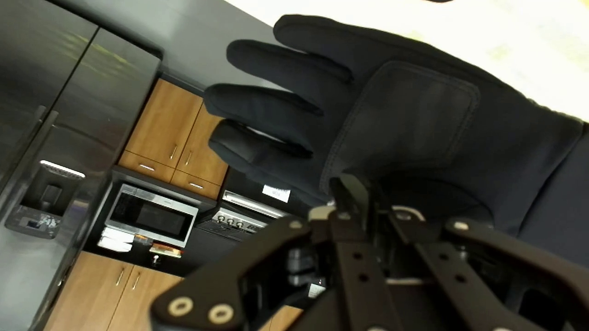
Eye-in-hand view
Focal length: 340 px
Tell me how far into the scene the spot at pixel (117, 144) sits, measured from the camera. [metres]
2.09 m
Find the depth of the spot at pixel (360, 72). [metres]
0.18 m
Looking at this photo, is the dark glove at pixel (405, 111) farther from the camera than the spot at pixel (46, 170)?
no
depth from camera for the spot at pixel (136, 93)
[metres]
2.21 m
For this image, determine the depth of the spot at pixel (24, 204). [metres]
1.78 m
I want the one farther from the camera, the spot at pixel (203, 234) or the spot at pixel (412, 108).
the spot at pixel (203, 234)
dist the dark glove at pixel (405, 111) to the spot at pixel (360, 72), in metres?
0.03 m
